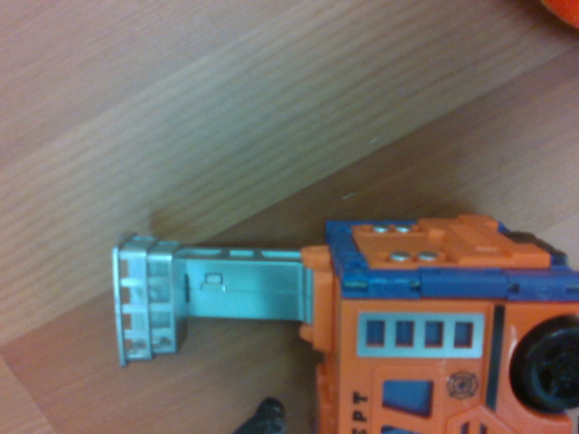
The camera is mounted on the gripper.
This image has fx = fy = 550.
sensor-to-point at [447, 193] distance:
6.7 inches.
the point at [211, 112] depth from viewpoint:
6.5 inches.
point-to-point distance the point at [211, 112]–the point at [176, 180]:
0.9 inches.
the point at [181, 107] depth estimate:
6.5 inches.
the point at [24, 108] depth from viewpoint:
6.5 inches.
estimated depth of the point at [176, 180]:
6.7 inches.
measured depth of the point at [114, 29]:
6.4 inches.
depth reading for the point at [147, 69]:
6.4 inches.
